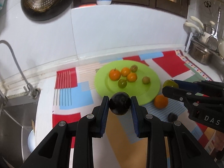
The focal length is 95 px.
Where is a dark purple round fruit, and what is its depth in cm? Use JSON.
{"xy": [120, 105], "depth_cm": 10.5}
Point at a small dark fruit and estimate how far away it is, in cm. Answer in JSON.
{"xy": [172, 117], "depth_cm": 19.5}
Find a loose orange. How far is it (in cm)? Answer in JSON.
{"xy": [161, 101], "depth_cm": 22.7}
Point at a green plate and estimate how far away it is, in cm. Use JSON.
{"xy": [148, 91], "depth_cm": 27.5}
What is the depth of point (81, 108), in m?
0.236
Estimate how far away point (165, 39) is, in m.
0.470
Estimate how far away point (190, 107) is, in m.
0.078
